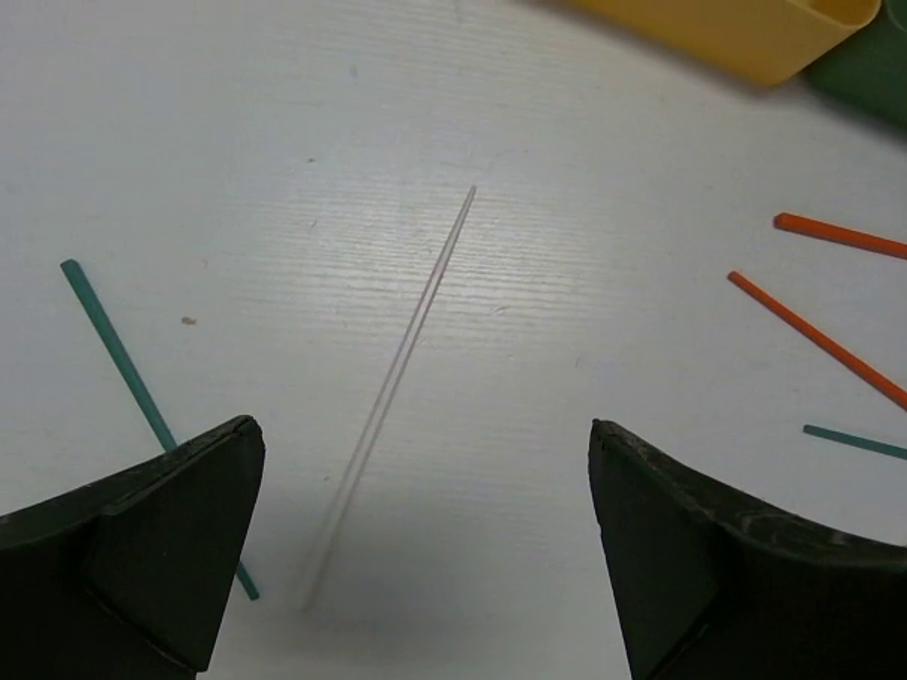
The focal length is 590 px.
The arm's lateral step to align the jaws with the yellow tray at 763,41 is 16.4 cm to the right.
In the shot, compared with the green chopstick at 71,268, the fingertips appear lower.
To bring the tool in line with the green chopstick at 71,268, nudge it left.
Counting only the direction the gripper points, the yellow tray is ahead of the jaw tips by 23.0 cm.
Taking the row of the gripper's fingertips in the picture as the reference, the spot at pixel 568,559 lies below it.
